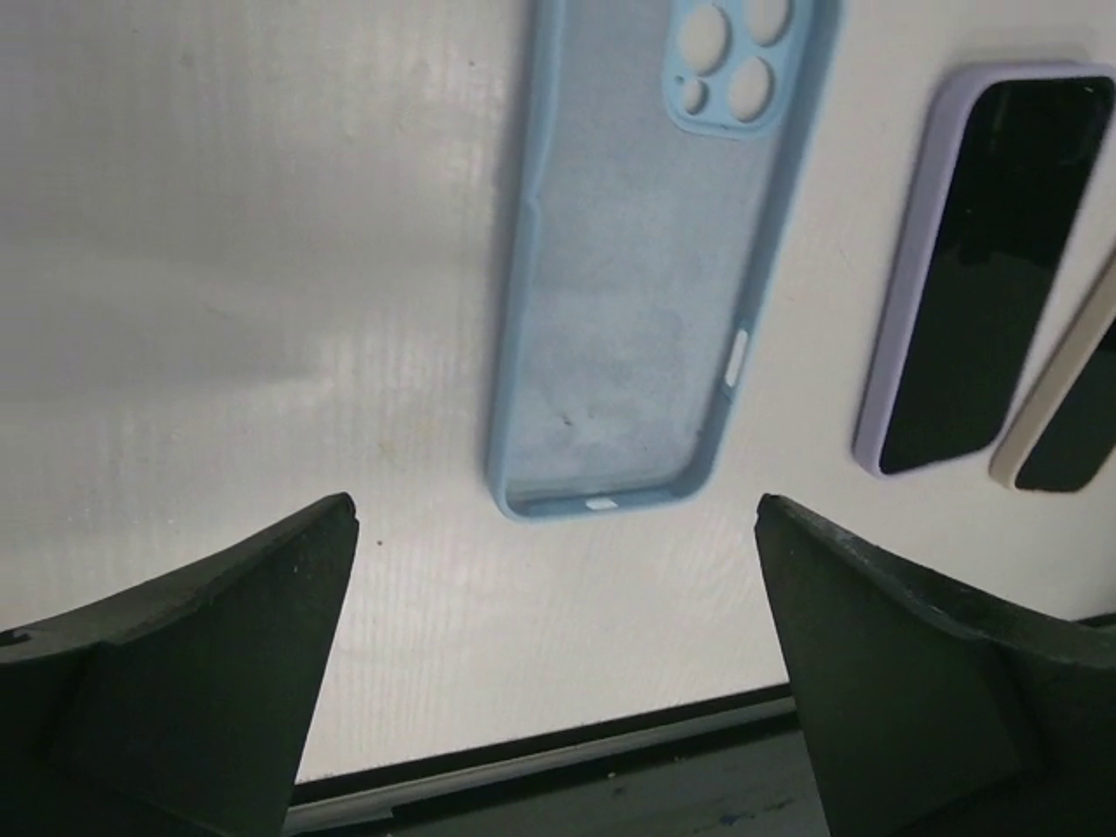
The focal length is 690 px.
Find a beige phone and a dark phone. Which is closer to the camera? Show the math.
Beige phone: at (1040, 410), depth: about 30.5 cm
Dark phone: at (1033, 138), depth: about 22.1 cm
Comparison: 22.1 < 30.5
Closer: dark phone
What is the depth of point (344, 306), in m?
0.172
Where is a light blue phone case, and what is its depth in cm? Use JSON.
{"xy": [656, 204], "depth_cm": 19.1}
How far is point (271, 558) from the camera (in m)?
0.106
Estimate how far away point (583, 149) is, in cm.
17.6
